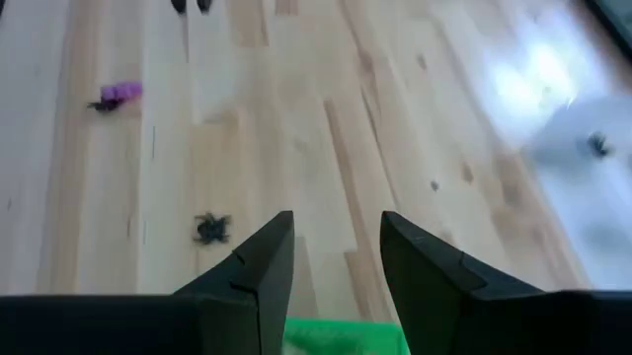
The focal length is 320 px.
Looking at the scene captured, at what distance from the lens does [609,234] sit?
300 mm

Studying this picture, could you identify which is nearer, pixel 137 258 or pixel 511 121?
pixel 137 258

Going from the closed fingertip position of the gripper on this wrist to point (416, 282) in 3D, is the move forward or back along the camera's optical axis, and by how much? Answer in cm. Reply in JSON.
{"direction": "back", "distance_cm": 3.0}

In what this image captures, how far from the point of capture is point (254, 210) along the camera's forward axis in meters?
0.28

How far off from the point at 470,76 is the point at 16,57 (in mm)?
480

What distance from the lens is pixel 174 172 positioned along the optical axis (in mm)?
285

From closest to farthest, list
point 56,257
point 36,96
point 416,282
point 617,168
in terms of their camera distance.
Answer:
point 416,282 < point 56,257 < point 36,96 < point 617,168

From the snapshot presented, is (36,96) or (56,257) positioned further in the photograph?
(36,96)

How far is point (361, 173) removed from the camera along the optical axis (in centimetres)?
30.3

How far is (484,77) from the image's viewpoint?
0.37m

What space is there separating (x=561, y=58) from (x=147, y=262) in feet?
1.68

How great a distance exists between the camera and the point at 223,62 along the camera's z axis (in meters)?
0.34

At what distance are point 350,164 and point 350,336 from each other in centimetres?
15.5

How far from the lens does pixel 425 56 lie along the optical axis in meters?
0.38

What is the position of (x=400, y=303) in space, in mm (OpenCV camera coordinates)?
(25, 36, 89)

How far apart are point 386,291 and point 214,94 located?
24.5cm

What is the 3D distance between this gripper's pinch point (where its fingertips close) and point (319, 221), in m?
0.17

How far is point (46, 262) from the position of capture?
24.4 centimetres

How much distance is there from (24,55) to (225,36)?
19.9 cm

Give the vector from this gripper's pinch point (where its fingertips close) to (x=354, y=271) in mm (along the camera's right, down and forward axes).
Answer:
(24, 61, 155)

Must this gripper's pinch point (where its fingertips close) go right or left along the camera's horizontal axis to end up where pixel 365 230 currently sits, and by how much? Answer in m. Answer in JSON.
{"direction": "right", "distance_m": 0.036}

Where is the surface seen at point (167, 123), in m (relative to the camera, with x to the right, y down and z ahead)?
(-0.137, -0.049, 0.304)

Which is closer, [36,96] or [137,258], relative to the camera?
[137,258]

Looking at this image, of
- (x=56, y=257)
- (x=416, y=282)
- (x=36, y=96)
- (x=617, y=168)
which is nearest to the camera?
(x=416, y=282)

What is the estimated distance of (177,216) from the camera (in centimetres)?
26.9

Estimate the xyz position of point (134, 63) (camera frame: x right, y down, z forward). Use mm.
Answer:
(-183, -115, 330)

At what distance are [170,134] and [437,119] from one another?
10.58 inches
